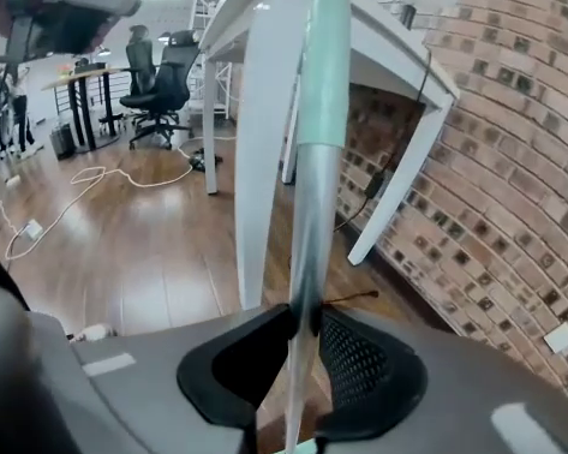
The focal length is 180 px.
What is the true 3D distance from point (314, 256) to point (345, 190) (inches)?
32.4 in
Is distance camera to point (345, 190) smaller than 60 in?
Yes
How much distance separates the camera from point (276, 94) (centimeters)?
17.7 cm
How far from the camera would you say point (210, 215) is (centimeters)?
88.5 cm
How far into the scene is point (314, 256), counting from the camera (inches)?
3.5 in
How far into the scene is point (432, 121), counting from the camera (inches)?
13.7 in
